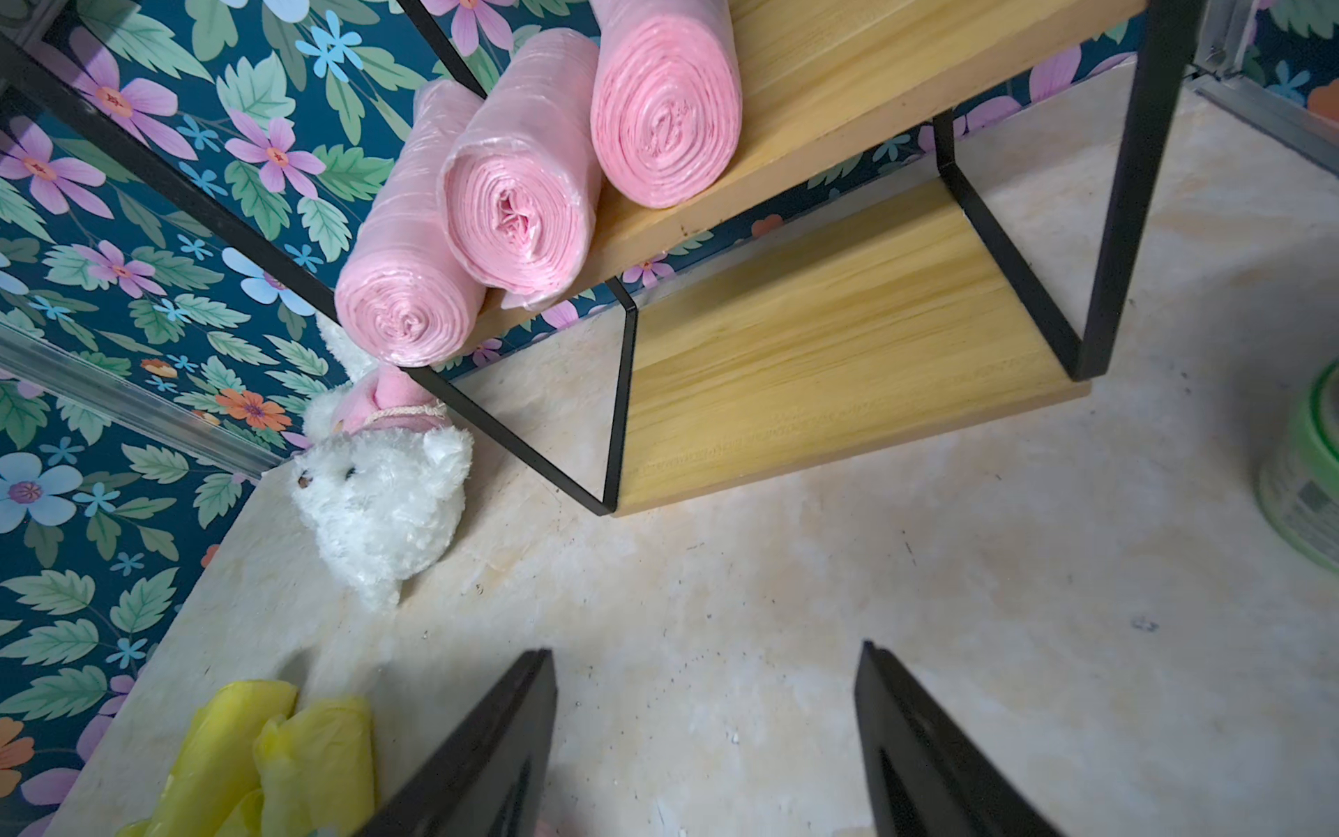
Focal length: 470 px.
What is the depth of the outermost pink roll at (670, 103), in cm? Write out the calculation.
Physical size ≈ 4.3 cm
Opposite edges: (592, 104), (741, 103)
Apparent size = √((741 - 592)² + (104 - 103)²) = 149 px
Depth = focal length · physical size / apparent size = 470 · 4.3 / 149 = 13.6 cm
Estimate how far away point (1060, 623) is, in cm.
19.1
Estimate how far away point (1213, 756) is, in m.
0.155
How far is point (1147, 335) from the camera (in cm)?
23.2
